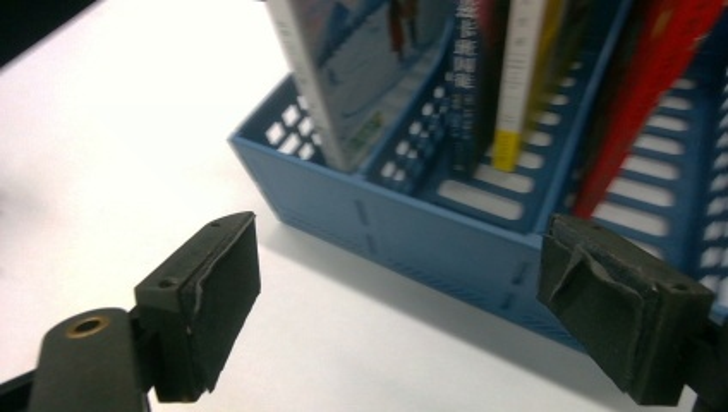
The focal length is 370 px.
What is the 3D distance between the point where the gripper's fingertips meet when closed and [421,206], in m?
0.054

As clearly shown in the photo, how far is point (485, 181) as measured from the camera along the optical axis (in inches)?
10.65

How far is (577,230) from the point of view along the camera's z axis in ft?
0.269

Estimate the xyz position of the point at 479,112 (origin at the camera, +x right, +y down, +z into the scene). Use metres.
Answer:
(0.070, -0.056, 0.223)

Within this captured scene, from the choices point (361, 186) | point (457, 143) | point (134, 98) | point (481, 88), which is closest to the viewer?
point (361, 186)

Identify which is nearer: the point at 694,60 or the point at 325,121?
the point at 325,121

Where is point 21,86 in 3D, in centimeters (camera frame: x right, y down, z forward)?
(-42.4, -14.9, 46.1)

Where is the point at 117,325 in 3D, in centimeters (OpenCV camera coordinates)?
(-4.1, 2.0, 6.2)

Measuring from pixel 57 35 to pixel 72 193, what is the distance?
338mm

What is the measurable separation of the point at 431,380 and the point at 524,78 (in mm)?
174

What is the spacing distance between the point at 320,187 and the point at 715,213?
0.713 ft

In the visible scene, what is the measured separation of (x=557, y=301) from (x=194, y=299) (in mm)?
78

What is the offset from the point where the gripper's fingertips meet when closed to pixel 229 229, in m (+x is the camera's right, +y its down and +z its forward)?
(-0.040, -0.001, -0.027)

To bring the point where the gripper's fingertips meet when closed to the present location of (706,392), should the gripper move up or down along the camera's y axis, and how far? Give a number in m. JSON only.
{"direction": "down", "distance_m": 0.024}

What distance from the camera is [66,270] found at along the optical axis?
290mm

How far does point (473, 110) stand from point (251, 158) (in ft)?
0.428

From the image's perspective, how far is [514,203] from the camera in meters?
0.257

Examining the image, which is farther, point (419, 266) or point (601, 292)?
point (419, 266)

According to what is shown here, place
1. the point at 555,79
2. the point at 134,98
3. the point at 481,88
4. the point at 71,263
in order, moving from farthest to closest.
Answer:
1. the point at 134,98
2. the point at 71,263
3. the point at 555,79
4. the point at 481,88

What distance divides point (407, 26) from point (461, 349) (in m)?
0.226

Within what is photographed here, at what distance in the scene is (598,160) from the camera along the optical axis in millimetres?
200

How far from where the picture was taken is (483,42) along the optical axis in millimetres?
186

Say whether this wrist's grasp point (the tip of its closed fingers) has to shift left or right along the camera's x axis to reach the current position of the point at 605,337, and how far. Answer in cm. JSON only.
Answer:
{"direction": "right", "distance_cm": 3.9}

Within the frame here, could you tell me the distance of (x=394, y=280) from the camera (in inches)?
9.50

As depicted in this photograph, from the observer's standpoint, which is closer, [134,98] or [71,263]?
[71,263]

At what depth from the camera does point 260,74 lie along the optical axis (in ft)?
1.293

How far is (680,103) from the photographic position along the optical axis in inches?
11.07
